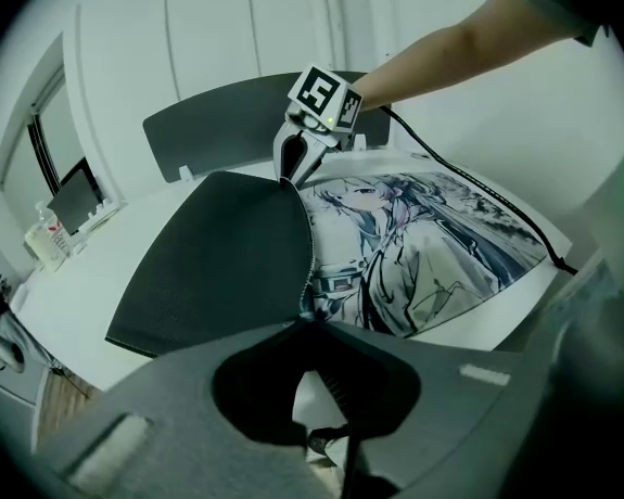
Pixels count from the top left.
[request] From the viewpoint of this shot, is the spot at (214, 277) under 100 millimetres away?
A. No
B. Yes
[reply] A.
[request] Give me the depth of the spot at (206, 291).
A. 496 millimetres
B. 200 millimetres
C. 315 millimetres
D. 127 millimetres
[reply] D.
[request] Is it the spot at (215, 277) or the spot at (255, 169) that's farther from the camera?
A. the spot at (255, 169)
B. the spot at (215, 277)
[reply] A.
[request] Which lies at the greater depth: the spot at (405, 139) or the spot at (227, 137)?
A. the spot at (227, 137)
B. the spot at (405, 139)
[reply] B.
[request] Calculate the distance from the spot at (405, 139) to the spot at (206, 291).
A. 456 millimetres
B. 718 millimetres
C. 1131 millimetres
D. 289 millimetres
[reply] B.
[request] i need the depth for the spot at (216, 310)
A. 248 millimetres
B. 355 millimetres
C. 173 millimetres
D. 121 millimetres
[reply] D.
